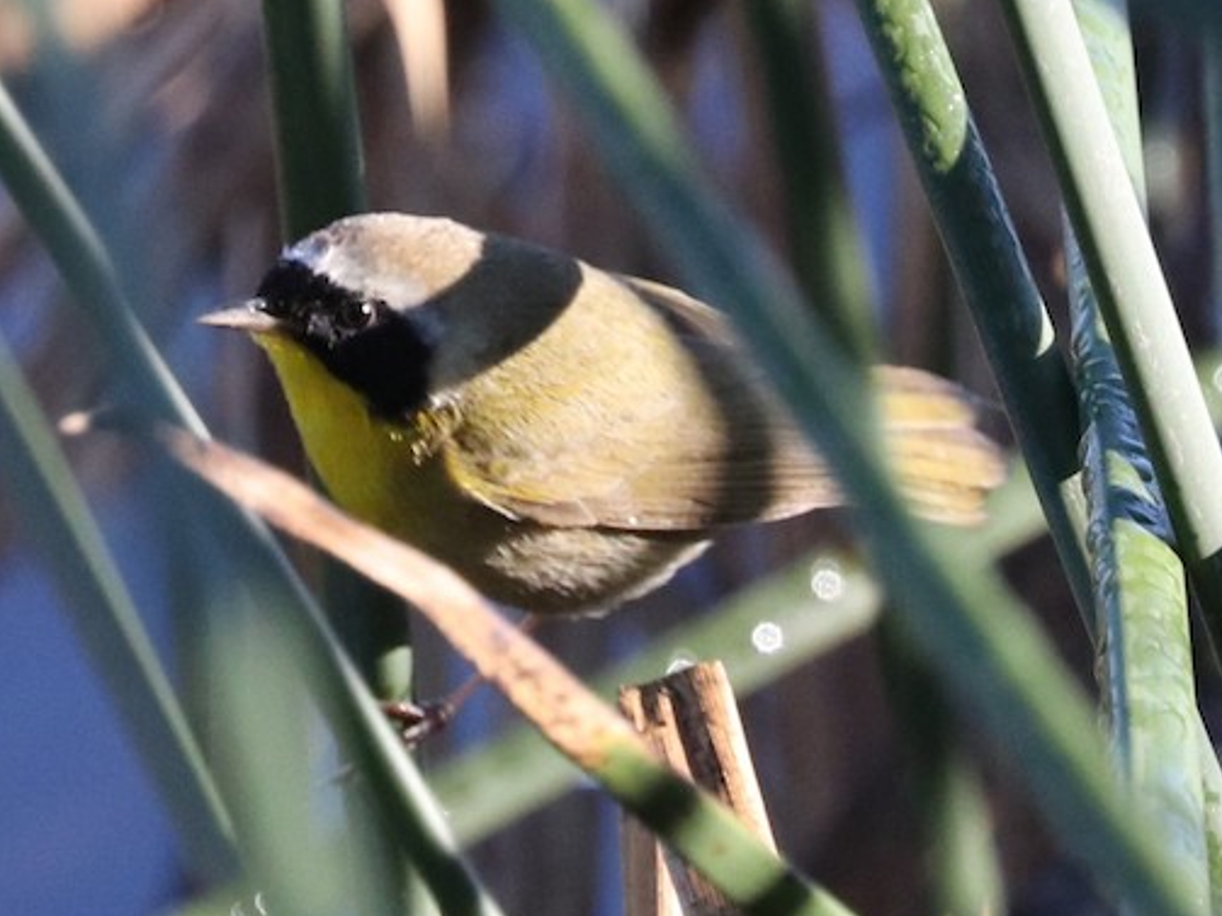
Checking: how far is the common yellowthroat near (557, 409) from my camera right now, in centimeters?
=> 63.9
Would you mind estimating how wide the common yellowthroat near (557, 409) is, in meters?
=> 0.049
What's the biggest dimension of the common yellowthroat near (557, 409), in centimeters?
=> 11.3
